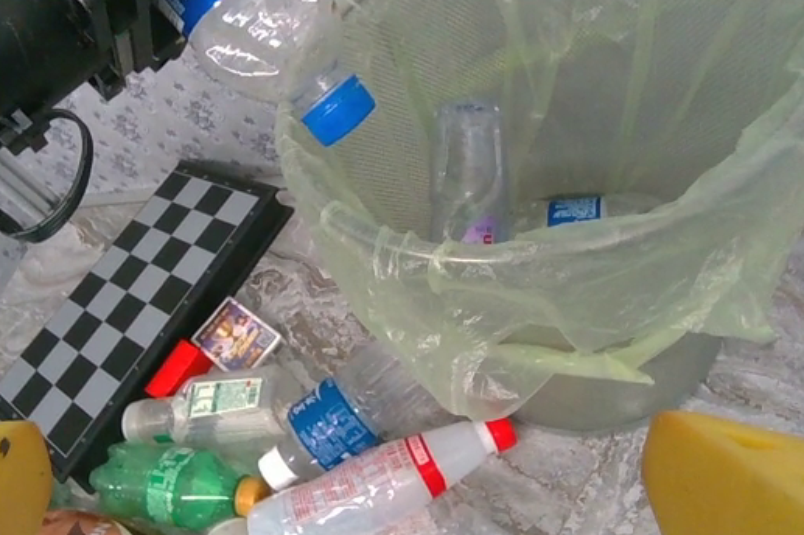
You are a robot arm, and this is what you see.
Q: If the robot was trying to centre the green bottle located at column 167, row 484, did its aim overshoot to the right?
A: Yes.
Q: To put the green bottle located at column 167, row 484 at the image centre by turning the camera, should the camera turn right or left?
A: Left.
